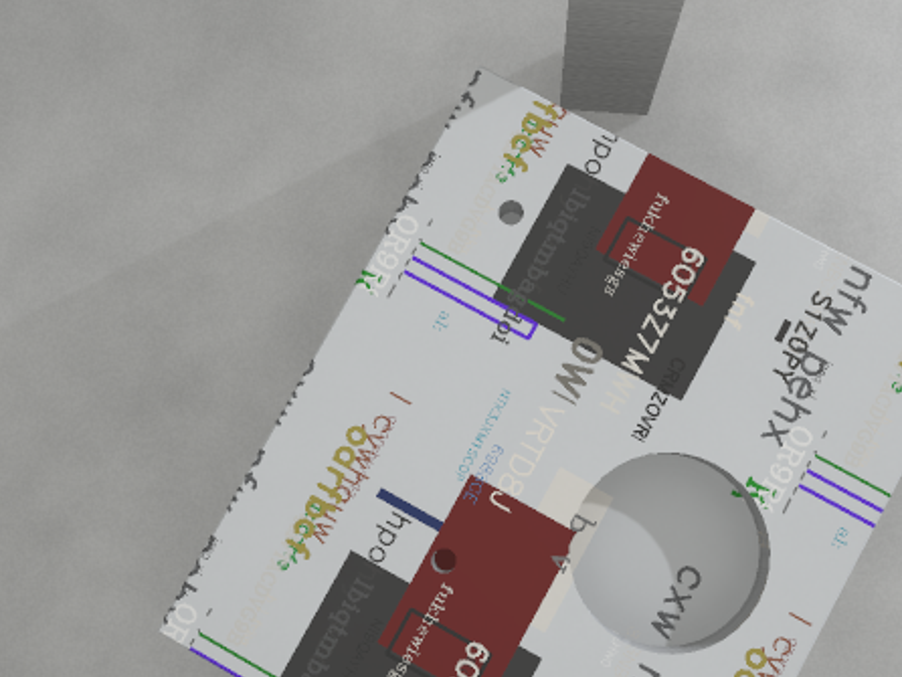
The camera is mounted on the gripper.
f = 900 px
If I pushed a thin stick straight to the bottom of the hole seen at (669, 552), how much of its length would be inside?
0.3 in
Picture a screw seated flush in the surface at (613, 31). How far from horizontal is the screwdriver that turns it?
0°
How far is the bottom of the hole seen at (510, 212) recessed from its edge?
0.3 in
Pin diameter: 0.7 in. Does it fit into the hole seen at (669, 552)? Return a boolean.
True
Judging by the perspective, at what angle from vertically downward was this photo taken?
10°
